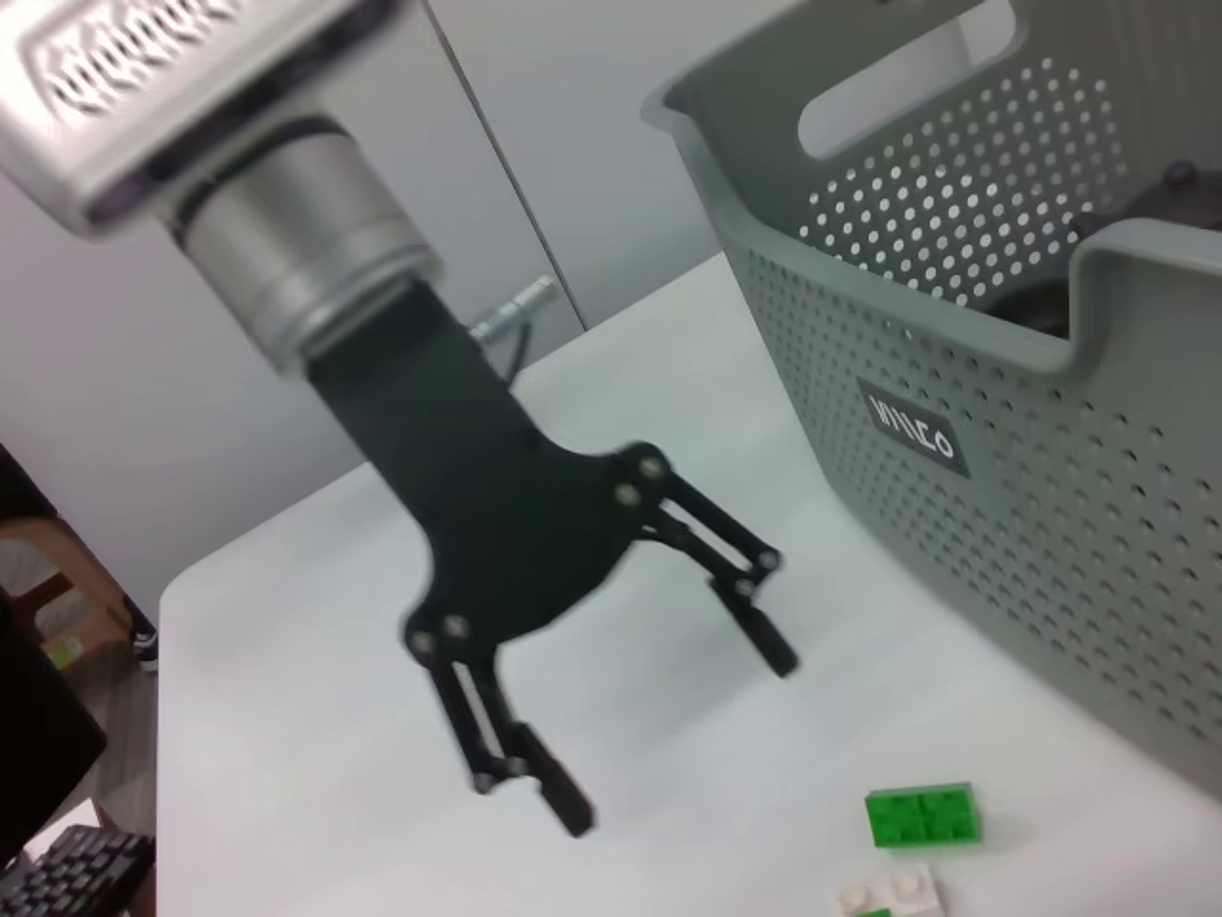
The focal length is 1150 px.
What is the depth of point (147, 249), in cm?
76.3
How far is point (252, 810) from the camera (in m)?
0.528
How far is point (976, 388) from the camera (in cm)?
30.8
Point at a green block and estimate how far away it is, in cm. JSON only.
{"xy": [923, 816], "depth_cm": 36.0}
